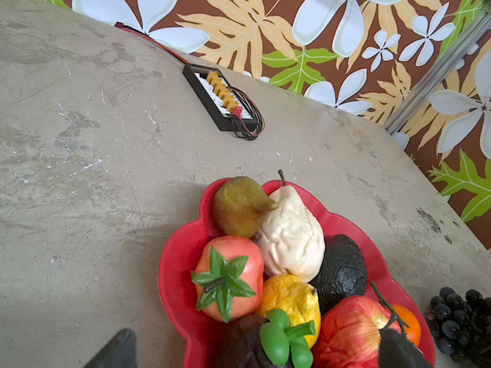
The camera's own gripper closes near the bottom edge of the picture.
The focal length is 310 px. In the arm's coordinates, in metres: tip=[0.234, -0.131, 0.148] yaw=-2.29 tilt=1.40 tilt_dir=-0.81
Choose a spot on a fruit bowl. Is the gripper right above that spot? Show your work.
Fruit bowl: at (176, 251)
Going straight down, the gripper lands: below the picture
Offset right in the picture: about -0.014 m
Offset up in the picture: about 0.099 m
Picture right, in the arm's axes = (cos(yaw), sin(yaw)) = (cos(-2.29), sin(-2.29)) = (-0.659, -0.752)
Picture up, in the arm's axes = (-sin(yaw), cos(yaw)) = (0.752, -0.659)
Move = offset right * picture right + offset up * picture up = -0.014 * (-0.659, -0.752) + 0.099 * (0.752, -0.659) = (0.084, -0.055) m
New position = tip + move = (0.234, -0.131) + (0.084, -0.055) = (0.318, -0.186) m
Length of the move = sqrt(0.084^2 + (-0.055)^2) = 0.100 m
Lined up (within 0.02 m)? 0.100 >= 0.02, so no
